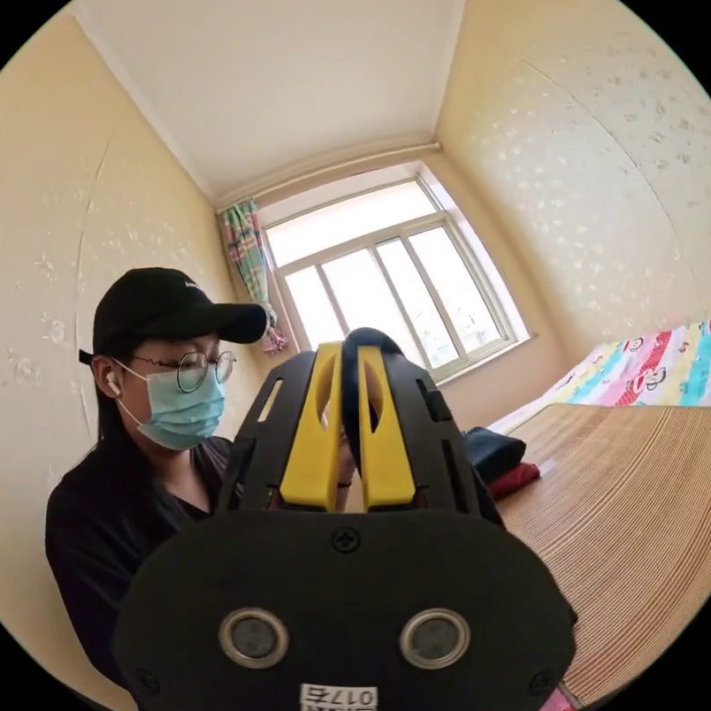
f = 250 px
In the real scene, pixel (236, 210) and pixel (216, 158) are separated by 540mm, point to point.
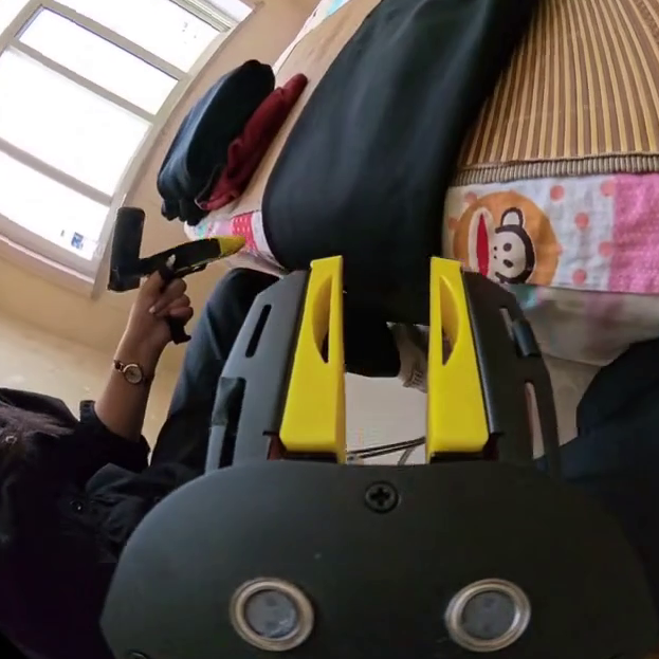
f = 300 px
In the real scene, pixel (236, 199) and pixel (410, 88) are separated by 476mm, point to point.
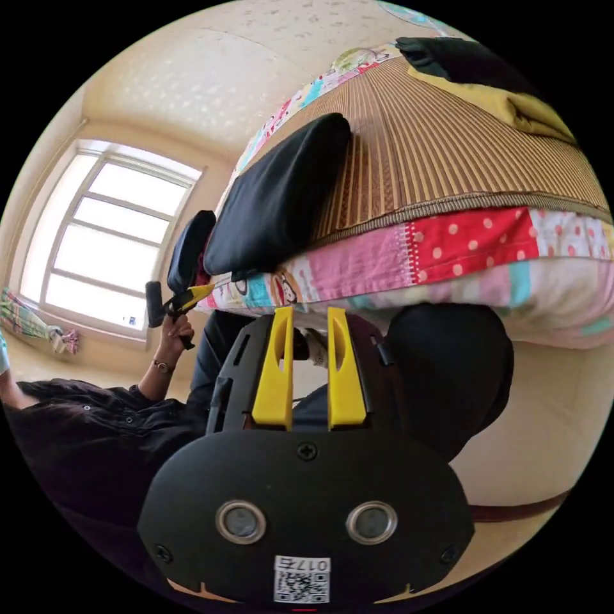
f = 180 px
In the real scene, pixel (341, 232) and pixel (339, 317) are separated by 111mm, point to point.
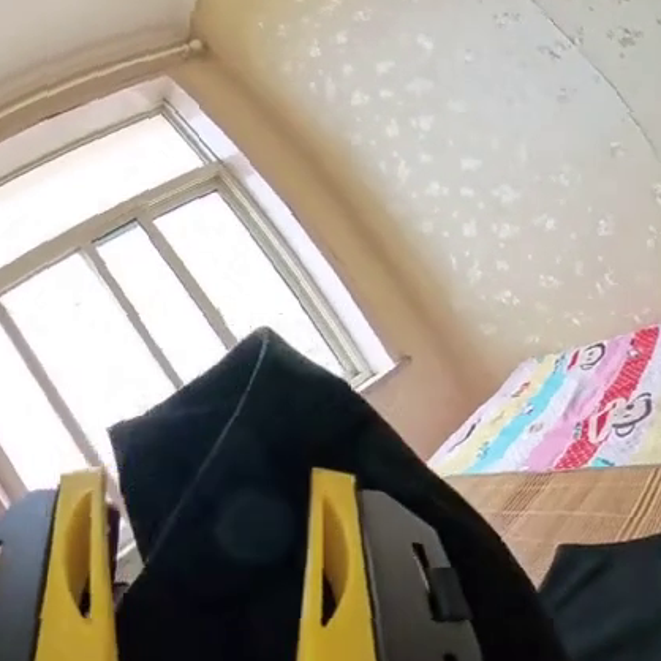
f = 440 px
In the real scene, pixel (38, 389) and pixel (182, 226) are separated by 1139mm, point to point.
